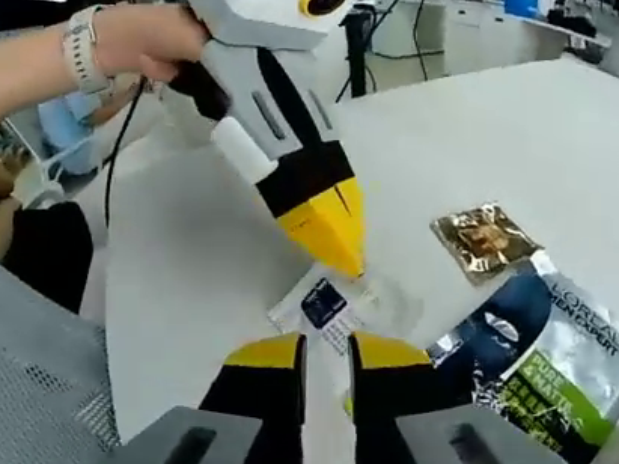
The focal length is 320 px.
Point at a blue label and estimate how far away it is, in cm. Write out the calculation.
Pixel: (321, 305)
Edges: (308, 290), (335, 317)
Apparent span = sqrt((335 - 308)**2 + (317 - 290)**2) = 38 px
Actual span ~ 2.1 cm
Depth = focal length * actual span / apparent span = 320 * 2.1 / 38 = 17.7 cm
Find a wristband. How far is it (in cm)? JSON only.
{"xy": [83, 51], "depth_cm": 14.3}
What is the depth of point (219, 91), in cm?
13.3
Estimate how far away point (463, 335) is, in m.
0.147
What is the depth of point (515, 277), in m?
0.171
